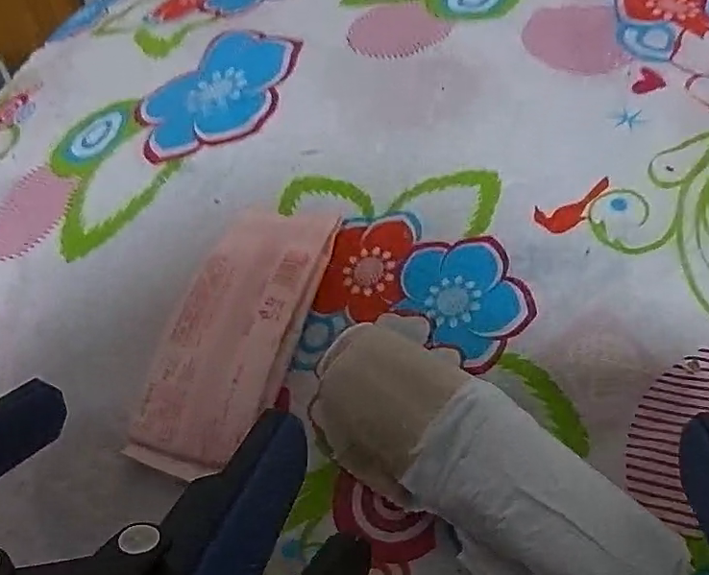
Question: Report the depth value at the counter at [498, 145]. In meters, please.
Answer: Maybe 0.20 meters.

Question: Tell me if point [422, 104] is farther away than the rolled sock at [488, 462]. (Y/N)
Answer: Y

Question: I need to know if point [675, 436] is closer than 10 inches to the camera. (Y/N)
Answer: Y

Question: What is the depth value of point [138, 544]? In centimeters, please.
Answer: Depth: 8 centimeters.

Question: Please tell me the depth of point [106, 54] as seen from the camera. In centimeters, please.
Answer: 33 centimeters.

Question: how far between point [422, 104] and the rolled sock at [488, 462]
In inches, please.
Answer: Around 6 inches, point to point.

